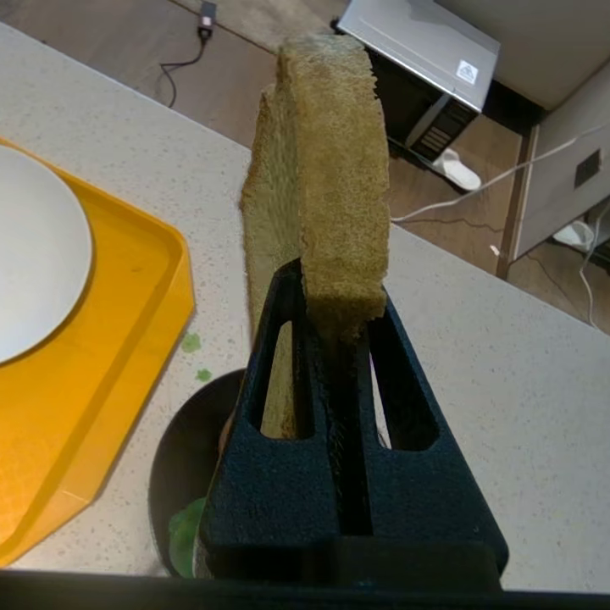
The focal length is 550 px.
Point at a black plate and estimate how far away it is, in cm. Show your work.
Position in the image: (185, 463)
Edge pixels: (157, 548), (210, 382)
Size in the image = sqrt((210 - 157)^2 + (548 - 382)^2) = 174 px
Actual size ≈ 12.8 cm
Depth = focal length * actual size / size in the image = 550 * 12.8 / 174 = 40.5 cm
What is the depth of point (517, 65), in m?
1.807
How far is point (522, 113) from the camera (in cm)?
204.5
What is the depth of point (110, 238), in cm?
47.6
